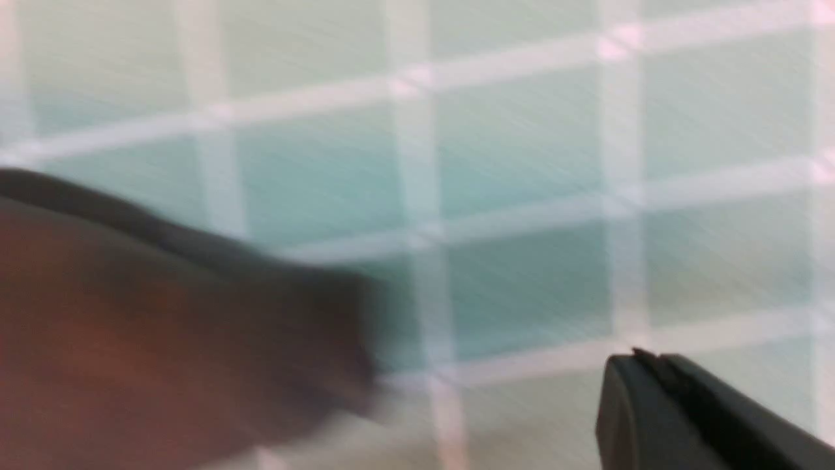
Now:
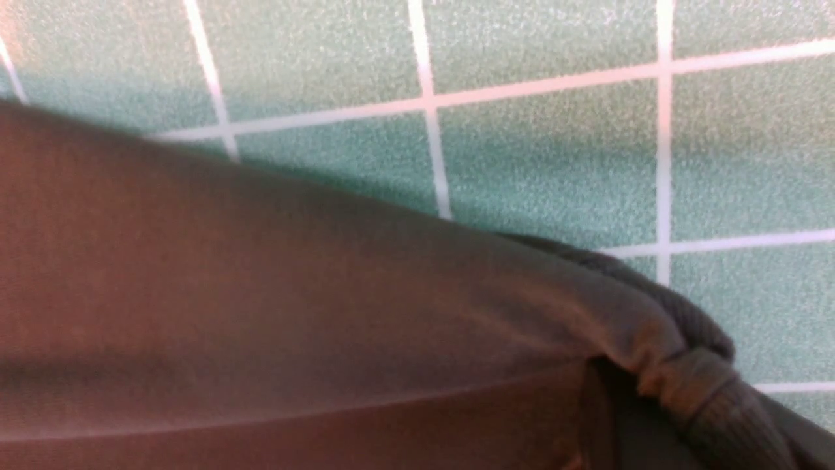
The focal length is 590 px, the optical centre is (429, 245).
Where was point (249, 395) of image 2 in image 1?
out of view
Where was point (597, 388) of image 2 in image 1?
on the gripper
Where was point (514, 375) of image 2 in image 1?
out of view
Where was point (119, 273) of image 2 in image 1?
out of view
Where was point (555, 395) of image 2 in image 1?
out of view
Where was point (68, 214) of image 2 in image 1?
out of view
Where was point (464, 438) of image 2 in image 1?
out of view
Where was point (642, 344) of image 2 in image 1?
moved
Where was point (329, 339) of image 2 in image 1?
out of view
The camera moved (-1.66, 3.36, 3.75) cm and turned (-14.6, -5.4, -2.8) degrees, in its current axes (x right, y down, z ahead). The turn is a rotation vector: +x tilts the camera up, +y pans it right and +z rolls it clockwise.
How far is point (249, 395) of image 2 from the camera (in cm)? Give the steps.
Same point in image 1: out of view, so can't triangulate
Depth by eye ≈ 13.0 cm
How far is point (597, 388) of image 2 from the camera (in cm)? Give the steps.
Same point in image 1: it moves with the camera, so can't triangulate
Depth by eye ≈ 10.2 cm
